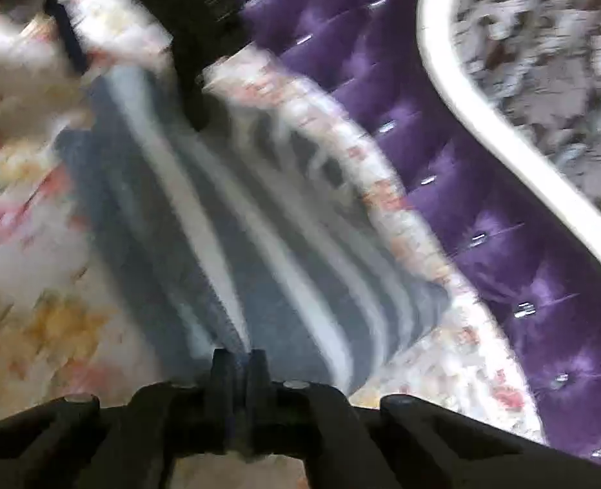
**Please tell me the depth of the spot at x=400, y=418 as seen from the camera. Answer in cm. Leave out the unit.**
8.4

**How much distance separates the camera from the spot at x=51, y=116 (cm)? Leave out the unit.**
21.6

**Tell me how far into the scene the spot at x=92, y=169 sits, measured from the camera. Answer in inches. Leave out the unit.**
7.7

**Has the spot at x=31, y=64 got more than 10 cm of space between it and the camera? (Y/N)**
Y

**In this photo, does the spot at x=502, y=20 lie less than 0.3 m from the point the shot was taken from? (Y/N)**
N

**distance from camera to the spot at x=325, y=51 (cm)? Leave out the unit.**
63.7

